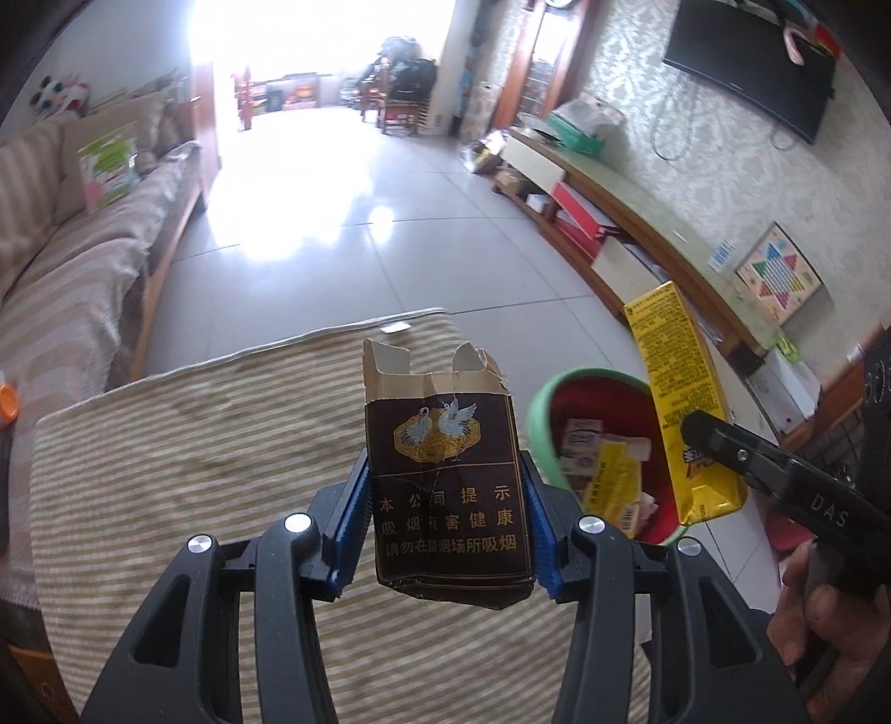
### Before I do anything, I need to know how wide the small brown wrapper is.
0.045m

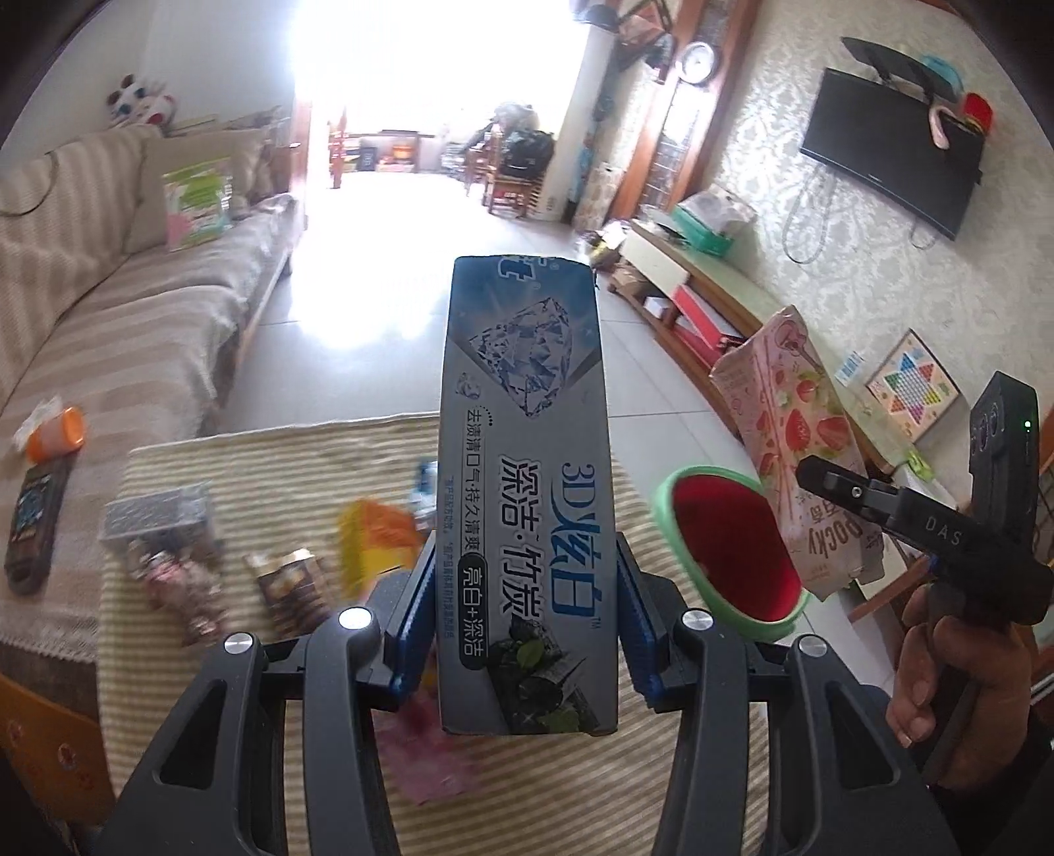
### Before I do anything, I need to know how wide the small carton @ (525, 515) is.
0.044m

